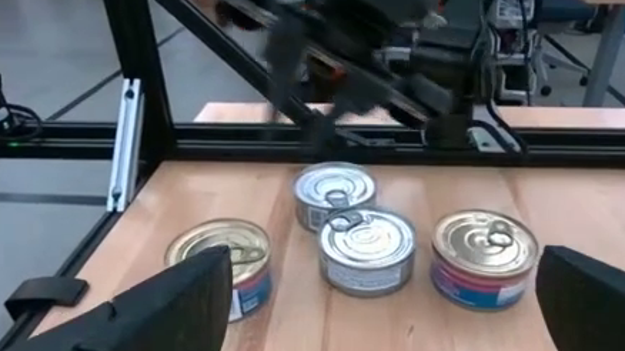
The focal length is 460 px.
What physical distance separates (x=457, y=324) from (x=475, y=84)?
0.273m

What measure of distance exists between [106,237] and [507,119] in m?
0.541

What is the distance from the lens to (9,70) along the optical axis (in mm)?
3177

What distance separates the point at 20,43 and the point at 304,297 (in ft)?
13.734

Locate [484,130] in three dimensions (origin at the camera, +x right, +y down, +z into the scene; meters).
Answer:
(0.218, -0.057, 0.571)

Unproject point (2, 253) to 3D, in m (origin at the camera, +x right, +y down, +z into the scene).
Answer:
(-1.119, 0.282, 1.711)

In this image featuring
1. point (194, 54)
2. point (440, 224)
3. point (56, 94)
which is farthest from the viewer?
point (194, 54)

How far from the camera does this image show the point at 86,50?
137.79 inches

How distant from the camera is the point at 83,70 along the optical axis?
3.148 m

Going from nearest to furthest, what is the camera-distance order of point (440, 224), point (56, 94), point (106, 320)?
1. point (106, 320)
2. point (440, 224)
3. point (56, 94)

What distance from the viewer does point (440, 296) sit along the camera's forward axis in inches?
14.96

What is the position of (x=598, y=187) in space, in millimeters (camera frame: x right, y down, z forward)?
(325, 14, 504)

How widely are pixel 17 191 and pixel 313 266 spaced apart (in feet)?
6.861

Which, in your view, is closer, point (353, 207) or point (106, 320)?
point (106, 320)

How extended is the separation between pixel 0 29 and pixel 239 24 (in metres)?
4.660

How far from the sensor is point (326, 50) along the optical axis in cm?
31.7

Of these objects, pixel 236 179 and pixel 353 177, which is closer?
pixel 353 177

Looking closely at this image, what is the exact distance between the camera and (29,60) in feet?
10.971

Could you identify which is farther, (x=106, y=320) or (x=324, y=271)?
(x=324, y=271)

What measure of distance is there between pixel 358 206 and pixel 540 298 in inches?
13.29

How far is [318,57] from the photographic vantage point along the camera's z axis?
0.324m

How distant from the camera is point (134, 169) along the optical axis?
0.526 metres

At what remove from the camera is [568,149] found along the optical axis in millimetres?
547
